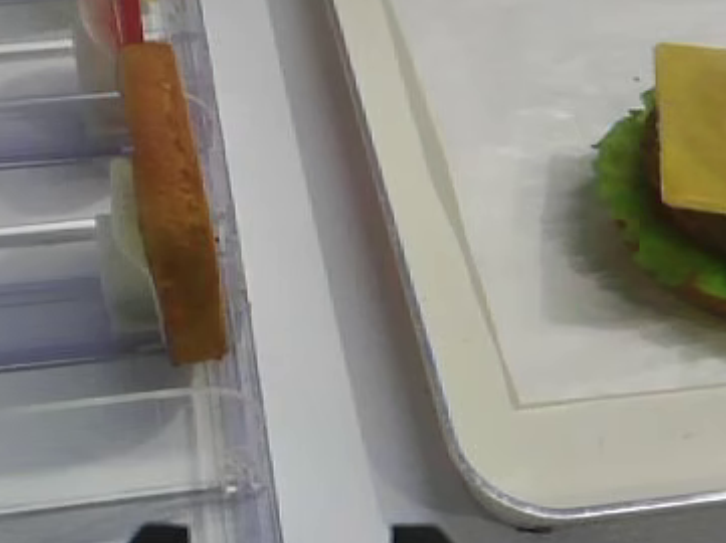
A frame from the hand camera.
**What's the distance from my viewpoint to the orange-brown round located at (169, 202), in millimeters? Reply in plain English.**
From where the picture was taken, the orange-brown round located at (169, 202) is about 264 mm away.

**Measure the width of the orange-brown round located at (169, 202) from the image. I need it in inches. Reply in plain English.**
The real width of the orange-brown round located at (169, 202) is roughly 0.8 in.

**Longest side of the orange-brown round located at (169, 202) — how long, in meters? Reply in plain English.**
Lengthwise, the orange-brown round located at (169, 202) comes in at around 0.096 m.

